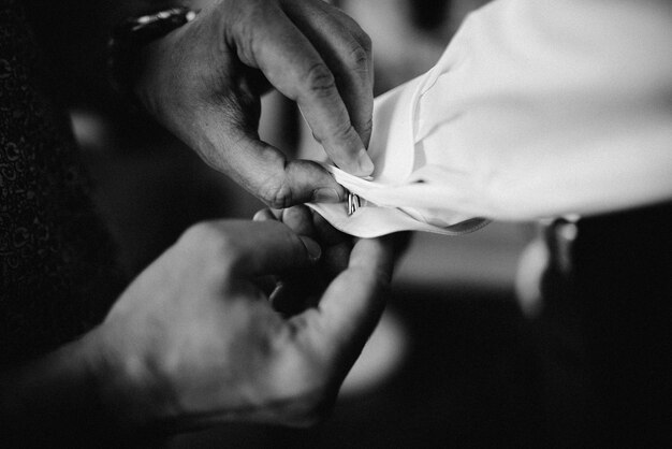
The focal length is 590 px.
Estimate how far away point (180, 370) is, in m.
0.188
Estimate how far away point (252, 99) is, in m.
0.272
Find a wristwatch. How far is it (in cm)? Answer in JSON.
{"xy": [136, 40], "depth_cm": 31.0}
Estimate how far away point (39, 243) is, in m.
0.245
